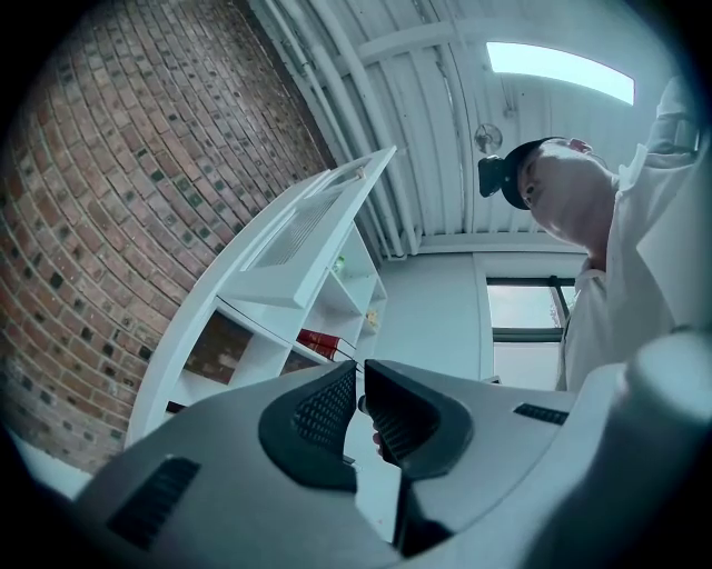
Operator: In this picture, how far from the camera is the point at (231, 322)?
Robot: 23.0 inches.
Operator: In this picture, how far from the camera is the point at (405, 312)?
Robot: 59.1 inches.
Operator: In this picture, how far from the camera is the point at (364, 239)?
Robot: 64.5 inches.
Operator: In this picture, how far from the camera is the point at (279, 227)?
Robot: 16.5 inches.
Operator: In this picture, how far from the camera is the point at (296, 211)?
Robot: 17.9 inches.
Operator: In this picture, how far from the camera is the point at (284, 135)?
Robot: 29.3 inches.
